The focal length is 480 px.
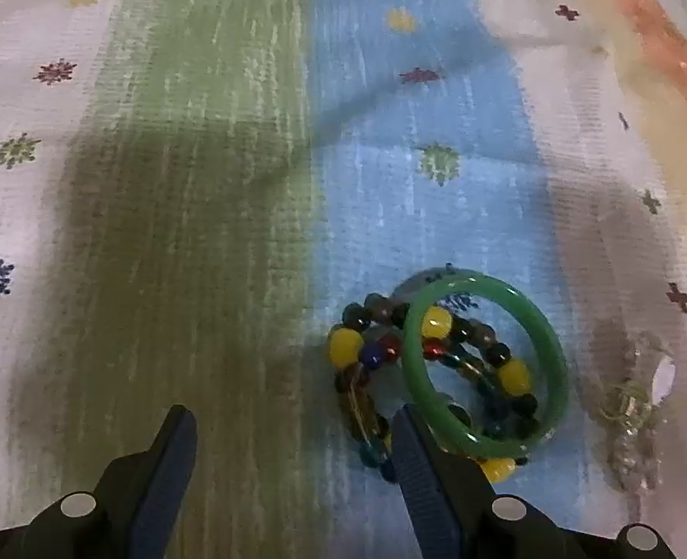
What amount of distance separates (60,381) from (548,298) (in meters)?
0.19

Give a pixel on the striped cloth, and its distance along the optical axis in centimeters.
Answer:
(207, 140), 18.9 centimeters

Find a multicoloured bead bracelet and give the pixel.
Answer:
[346, 344]

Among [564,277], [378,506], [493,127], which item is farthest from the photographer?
[493,127]

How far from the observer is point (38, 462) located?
125 millimetres

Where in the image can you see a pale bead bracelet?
[631, 421]

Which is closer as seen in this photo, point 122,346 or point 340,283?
point 122,346

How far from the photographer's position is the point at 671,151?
0.26m

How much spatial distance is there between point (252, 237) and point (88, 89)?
0.371 feet

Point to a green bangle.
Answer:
(553, 360)

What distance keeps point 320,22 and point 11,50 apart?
171 mm

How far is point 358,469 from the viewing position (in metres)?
0.15

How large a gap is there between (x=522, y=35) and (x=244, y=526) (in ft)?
1.03

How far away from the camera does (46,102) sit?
0.590ft

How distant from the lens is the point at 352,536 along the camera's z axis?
0.463 ft

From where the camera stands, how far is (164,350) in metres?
0.15

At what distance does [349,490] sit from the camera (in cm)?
14.7

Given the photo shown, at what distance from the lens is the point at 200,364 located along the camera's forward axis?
15.3 cm

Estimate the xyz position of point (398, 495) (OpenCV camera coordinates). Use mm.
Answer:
(20, 73, 150)

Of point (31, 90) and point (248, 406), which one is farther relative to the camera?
point (31, 90)

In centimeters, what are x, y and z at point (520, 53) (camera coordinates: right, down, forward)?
(11.0, -13.6, 25.0)
